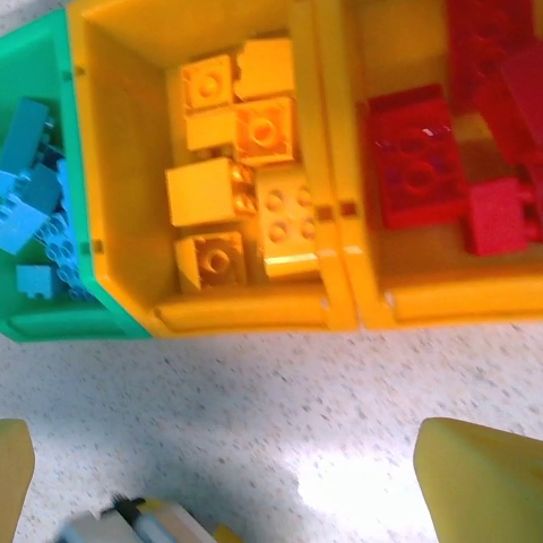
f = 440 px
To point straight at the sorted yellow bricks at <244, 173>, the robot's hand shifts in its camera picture up.
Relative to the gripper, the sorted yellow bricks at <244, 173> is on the right.
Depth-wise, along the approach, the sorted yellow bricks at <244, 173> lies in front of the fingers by 17.5 centimetres.
